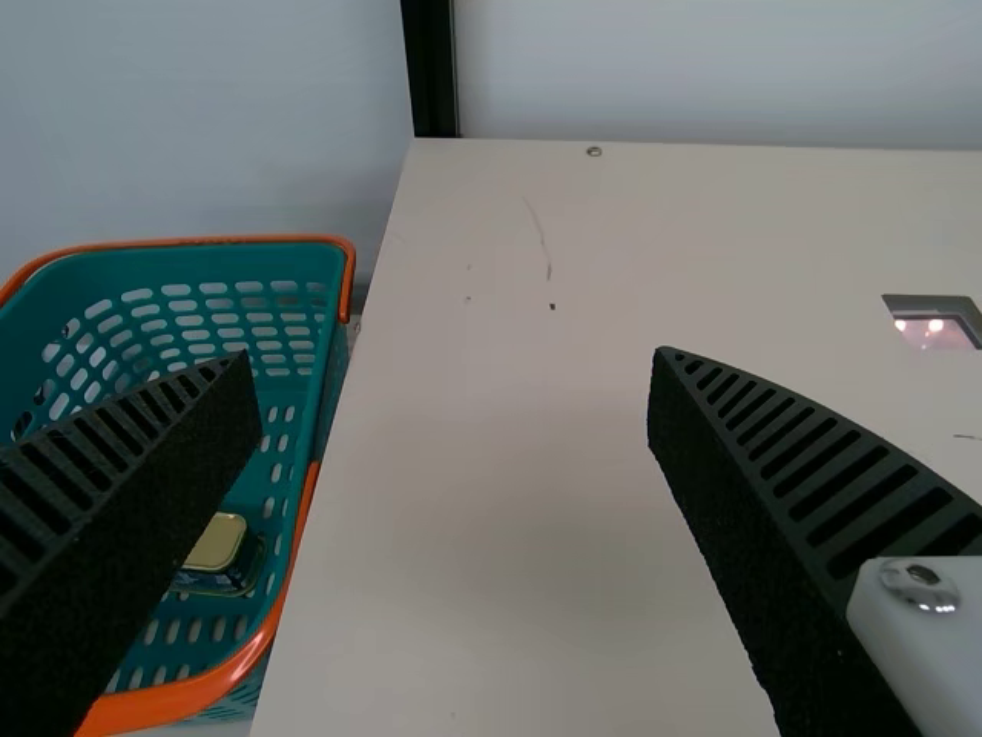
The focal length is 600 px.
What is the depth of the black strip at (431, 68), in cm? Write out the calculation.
Real span ≈ 4.1 cm
Opposite edges: (406, 70), (454, 67)
Apparent span = √((454 - 406)² + (70 - 67)²) = 48 px
Distance from the camera = focal length × real span / apparent span = 600 × 4.1 / 48 = 51.2 cm
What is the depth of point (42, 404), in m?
0.472
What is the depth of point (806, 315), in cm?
40.6
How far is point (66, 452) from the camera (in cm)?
9.1
